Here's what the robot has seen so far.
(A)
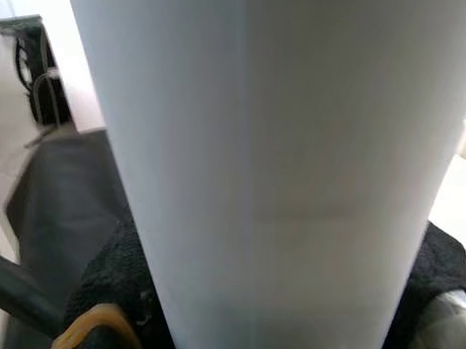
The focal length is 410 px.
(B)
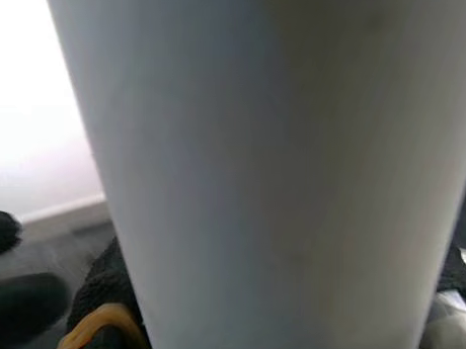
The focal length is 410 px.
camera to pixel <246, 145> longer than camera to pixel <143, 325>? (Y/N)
N
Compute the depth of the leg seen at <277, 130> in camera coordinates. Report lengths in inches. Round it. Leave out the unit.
2
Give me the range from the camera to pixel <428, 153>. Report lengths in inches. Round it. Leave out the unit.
2
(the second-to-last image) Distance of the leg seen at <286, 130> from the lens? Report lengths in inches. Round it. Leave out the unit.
2
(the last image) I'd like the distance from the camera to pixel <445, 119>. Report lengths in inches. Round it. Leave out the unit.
2
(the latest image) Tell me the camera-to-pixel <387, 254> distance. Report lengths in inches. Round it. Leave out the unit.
2
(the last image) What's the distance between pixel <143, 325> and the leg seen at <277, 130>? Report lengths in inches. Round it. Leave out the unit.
2
